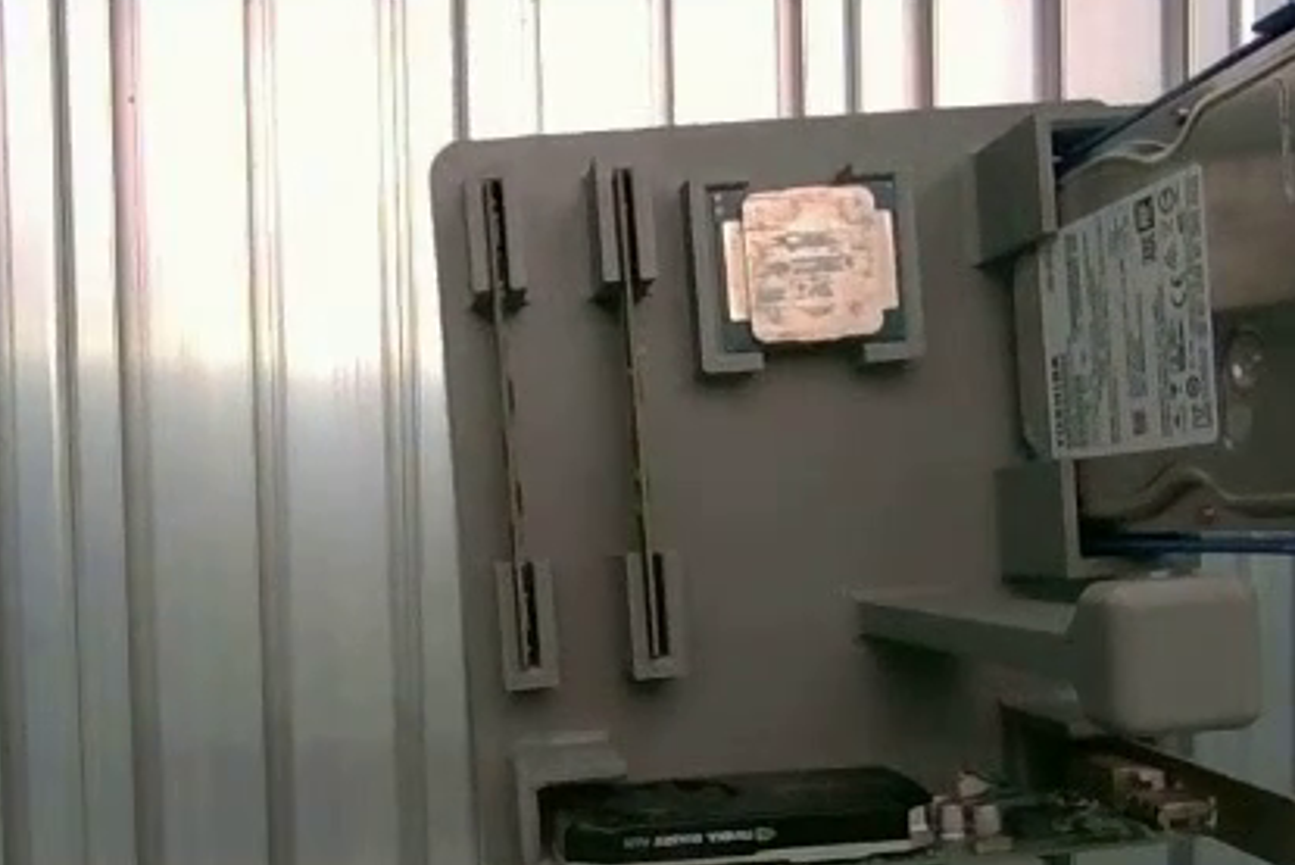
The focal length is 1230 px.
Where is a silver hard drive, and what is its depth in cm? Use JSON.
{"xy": [1215, 304], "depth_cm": 26.6}
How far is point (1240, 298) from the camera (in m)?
0.258
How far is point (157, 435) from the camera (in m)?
0.366
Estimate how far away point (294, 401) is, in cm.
36.6
